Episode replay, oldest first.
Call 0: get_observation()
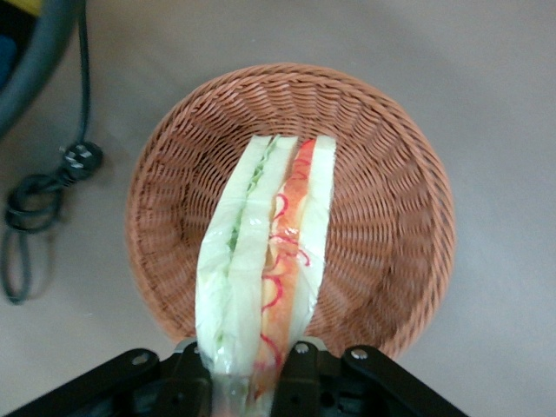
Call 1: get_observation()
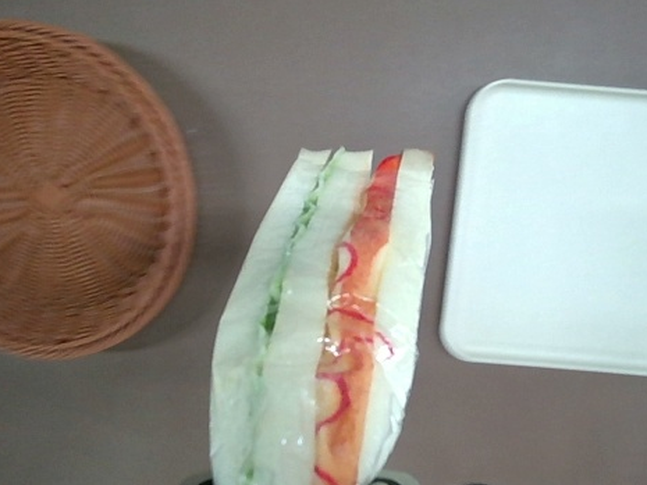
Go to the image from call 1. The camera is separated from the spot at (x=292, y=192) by 17.0 cm.
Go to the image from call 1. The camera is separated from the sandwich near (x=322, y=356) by 11.8 cm.
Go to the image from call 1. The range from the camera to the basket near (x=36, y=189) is 51.9 cm.
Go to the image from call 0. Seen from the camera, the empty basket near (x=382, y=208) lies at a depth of 31.3 cm.
